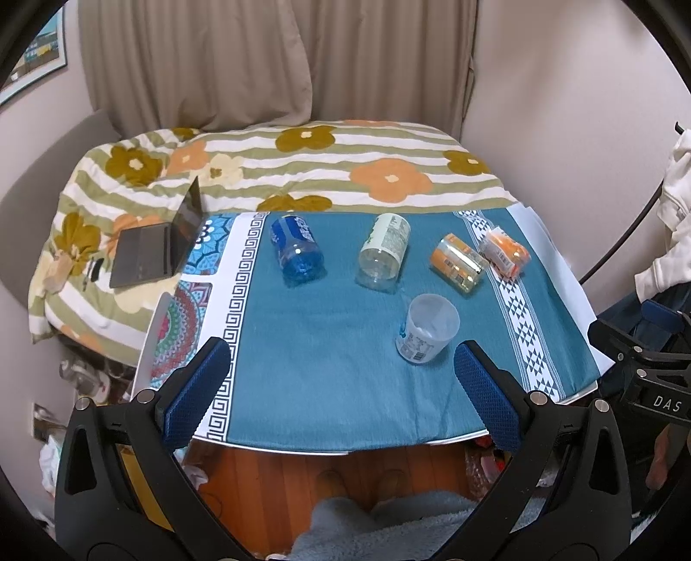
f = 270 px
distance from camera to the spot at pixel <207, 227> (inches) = 18.6
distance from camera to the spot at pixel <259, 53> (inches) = 37.6
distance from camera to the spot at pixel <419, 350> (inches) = 11.3
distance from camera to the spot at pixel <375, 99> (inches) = 51.1
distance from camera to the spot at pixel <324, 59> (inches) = 43.1
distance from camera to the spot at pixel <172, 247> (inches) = 28.1
